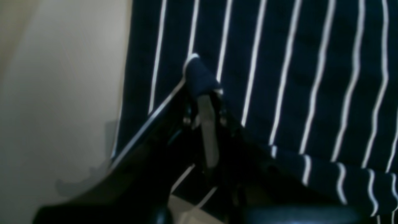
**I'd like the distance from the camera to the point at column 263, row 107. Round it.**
6 inches

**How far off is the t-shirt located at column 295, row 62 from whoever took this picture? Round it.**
5 inches

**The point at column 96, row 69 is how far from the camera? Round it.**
6 inches

